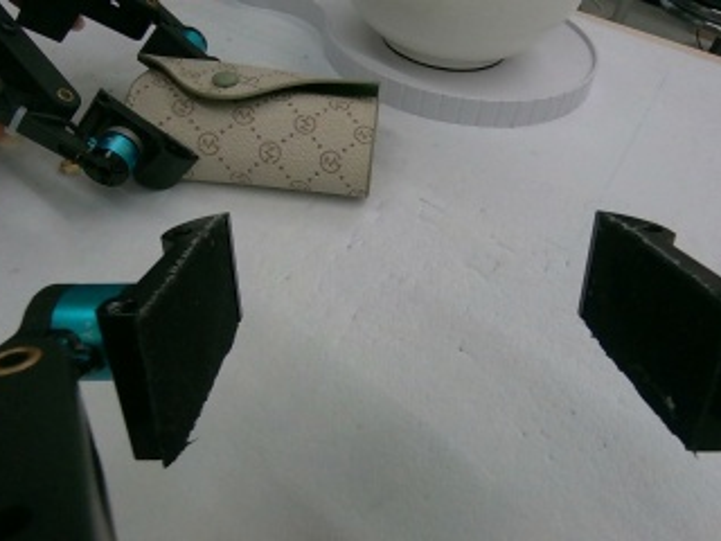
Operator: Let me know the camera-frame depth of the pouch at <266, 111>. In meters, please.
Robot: Maybe 0.200 m.
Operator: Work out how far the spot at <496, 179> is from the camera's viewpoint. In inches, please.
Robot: Depth: 8.9 in.
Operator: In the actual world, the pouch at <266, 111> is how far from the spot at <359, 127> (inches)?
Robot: I get 1.5 in.
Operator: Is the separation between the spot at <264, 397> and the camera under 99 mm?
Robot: No.
